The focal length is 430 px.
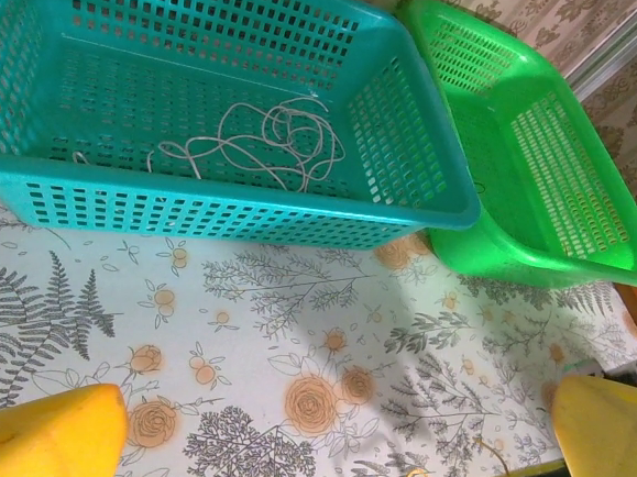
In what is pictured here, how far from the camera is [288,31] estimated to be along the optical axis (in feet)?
1.402

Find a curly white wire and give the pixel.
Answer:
[264, 143]

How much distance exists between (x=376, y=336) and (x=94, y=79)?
0.323 meters

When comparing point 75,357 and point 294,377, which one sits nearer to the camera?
point 75,357

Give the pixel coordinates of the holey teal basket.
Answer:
[250, 213]

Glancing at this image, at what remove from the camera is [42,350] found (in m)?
0.254

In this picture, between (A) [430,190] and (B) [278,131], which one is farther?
(B) [278,131]

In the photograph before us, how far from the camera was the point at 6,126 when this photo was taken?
11.02 inches

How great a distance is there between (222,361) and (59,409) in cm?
22.1

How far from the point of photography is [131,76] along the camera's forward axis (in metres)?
0.385

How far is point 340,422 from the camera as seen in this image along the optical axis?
1.003 feet

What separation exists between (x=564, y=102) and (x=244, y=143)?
0.445 meters

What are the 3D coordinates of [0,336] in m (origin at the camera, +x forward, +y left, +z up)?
(0.249, 0.184, -0.057)

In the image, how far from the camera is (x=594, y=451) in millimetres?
78

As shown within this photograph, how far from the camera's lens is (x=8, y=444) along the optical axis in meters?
0.069

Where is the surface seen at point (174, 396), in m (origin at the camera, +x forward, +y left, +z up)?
(0.271, 0.091, -0.100)

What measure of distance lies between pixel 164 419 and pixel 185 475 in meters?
0.035

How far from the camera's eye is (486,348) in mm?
402
